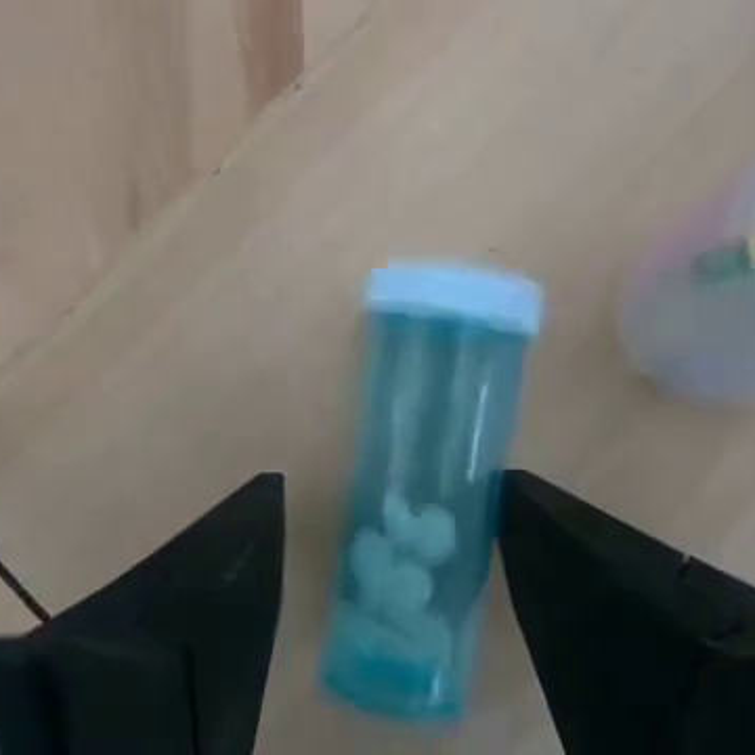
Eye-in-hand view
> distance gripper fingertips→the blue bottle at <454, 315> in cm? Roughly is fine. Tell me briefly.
About 3cm straight-line.
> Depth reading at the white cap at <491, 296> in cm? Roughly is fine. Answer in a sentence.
Its depth is about 10cm.
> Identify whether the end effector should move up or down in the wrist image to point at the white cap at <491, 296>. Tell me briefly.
Needs to go up.
